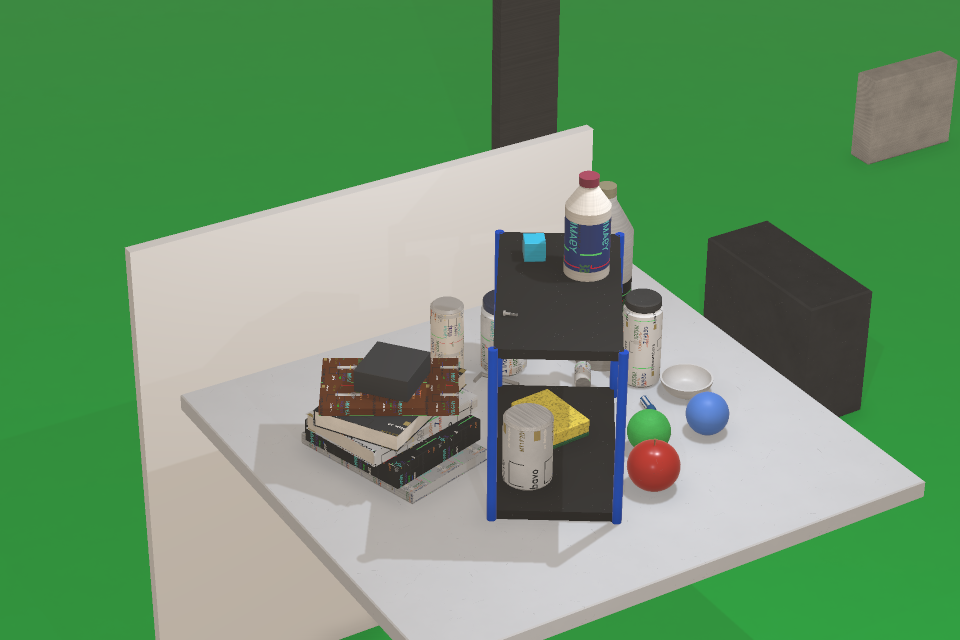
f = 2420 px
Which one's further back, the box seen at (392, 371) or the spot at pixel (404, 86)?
the spot at pixel (404, 86)
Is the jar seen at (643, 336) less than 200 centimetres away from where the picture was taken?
no
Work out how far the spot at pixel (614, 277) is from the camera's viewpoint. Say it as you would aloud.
three hundred fifty-four centimetres
